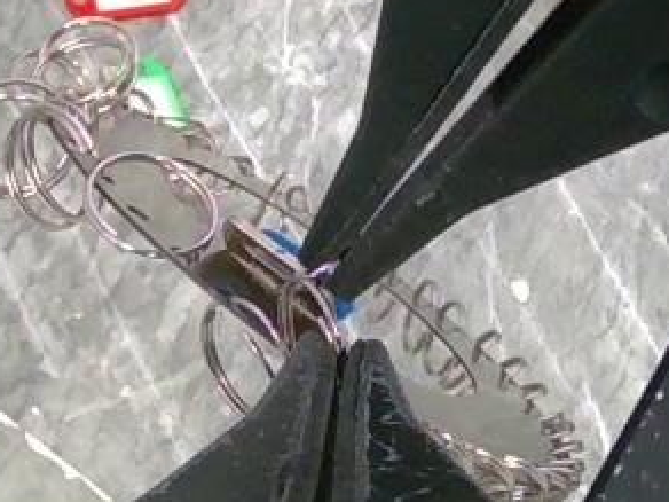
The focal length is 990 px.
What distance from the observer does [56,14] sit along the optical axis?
0.393 m

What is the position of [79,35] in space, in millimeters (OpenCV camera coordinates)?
(-100, -84, 392)

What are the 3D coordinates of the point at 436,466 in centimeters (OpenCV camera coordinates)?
(1.0, 2.0, 9.4)

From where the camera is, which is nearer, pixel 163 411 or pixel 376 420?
pixel 376 420

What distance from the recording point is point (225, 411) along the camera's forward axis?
372 mm

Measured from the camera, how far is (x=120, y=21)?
402mm

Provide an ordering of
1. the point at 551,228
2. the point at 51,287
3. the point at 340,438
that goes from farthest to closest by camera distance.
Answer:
the point at 551,228, the point at 51,287, the point at 340,438

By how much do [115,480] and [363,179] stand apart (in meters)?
0.248

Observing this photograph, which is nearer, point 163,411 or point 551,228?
point 163,411

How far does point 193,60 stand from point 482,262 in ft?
0.484

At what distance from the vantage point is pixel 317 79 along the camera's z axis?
0.423 m

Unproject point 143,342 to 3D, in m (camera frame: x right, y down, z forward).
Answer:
(-0.070, 0.034, 0.370)

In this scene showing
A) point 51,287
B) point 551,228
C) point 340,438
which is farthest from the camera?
point 551,228

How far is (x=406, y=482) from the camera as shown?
0.293ft

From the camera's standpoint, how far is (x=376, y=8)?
1.453 feet

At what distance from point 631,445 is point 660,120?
34.8 cm

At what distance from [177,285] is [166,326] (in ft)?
0.055

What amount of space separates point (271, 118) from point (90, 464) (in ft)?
0.505

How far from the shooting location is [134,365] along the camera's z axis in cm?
36.6

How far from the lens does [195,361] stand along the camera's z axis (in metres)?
0.374

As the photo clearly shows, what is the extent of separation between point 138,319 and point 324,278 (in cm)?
22.3

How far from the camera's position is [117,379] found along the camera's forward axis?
0.363 meters
